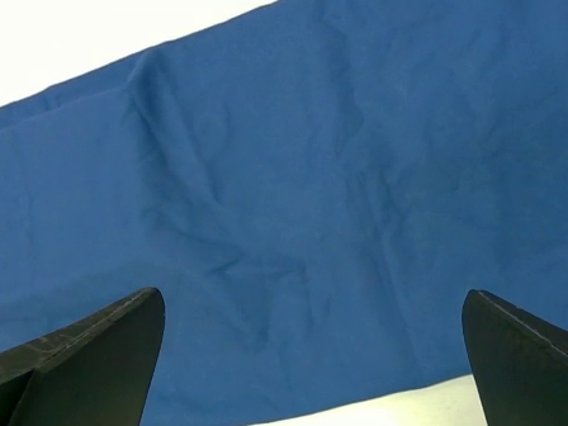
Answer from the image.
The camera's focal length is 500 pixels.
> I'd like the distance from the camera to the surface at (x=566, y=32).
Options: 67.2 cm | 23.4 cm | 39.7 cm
39.7 cm
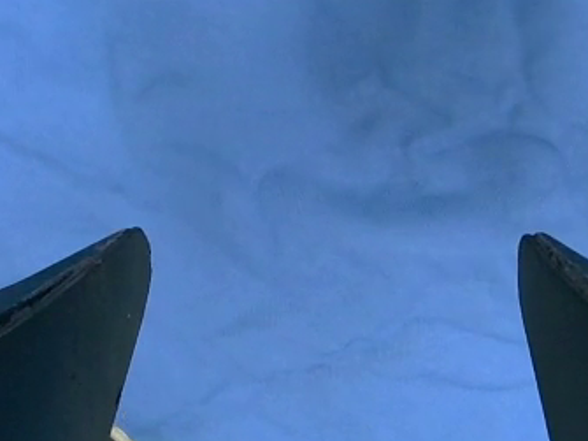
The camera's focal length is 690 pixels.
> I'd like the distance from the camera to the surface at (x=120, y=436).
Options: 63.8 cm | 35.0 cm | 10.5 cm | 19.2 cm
35.0 cm
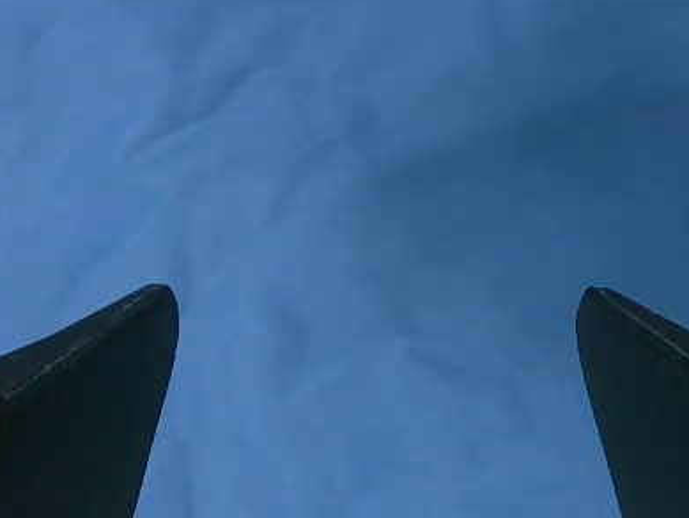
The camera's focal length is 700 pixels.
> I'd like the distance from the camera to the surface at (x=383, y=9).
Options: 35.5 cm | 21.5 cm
21.5 cm
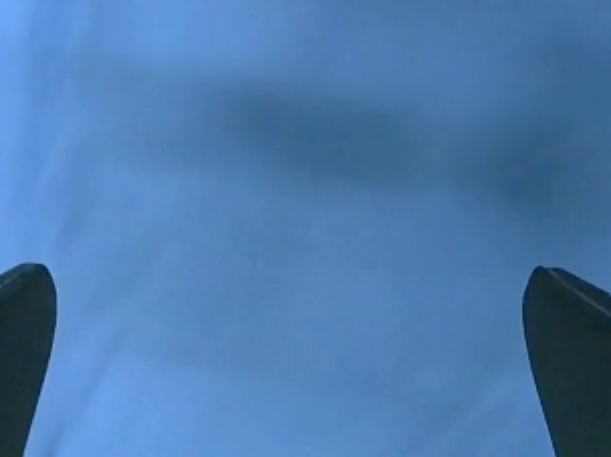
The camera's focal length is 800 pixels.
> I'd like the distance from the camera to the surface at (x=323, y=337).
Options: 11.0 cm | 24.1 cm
24.1 cm
